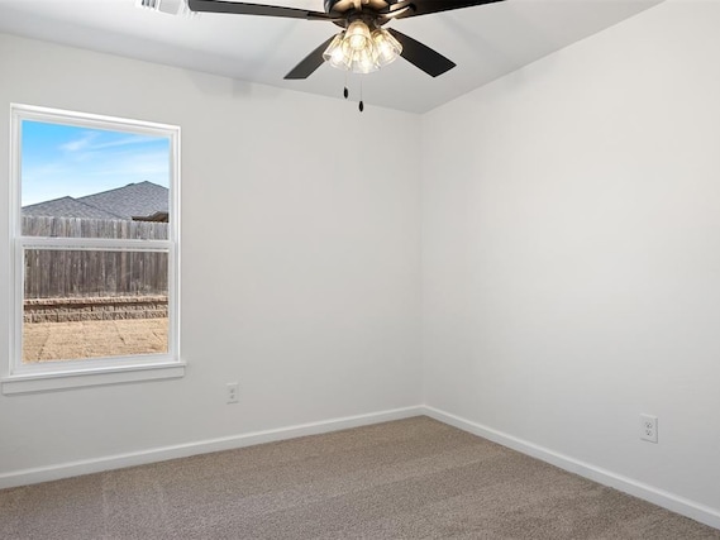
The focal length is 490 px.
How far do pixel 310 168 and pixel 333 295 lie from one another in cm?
94

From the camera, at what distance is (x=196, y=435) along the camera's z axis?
314 centimetres

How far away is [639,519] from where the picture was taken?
7.70ft

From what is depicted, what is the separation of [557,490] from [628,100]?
6.81ft

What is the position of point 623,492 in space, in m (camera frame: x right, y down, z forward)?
(1.36, 1.15, 2.61)

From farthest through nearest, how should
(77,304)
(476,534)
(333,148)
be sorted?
(333,148) > (77,304) > (476,534)

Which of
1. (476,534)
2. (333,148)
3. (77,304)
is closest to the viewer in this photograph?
(476,534)

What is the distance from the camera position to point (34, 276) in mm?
2792

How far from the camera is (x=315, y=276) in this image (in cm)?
359

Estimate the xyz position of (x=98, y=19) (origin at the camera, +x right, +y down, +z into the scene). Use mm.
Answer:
(-1341, -1282, 2489)

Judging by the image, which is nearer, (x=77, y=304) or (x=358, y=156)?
(x=77, y=304)

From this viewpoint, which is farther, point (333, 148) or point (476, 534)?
point (333, 148)

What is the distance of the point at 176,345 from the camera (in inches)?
124

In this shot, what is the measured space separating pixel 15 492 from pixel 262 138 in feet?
8.24

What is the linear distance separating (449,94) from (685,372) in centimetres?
233

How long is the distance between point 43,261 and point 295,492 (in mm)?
1946

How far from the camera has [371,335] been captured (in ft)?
12.5

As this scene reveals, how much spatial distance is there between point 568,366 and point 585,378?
118 mm

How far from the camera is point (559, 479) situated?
109 inches

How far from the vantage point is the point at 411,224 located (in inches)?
159

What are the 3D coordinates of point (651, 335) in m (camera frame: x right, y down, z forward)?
(1.45, 0.33, 2.52)

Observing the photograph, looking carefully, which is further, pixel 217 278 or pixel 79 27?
pixel 217 278

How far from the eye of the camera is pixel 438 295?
3.91m
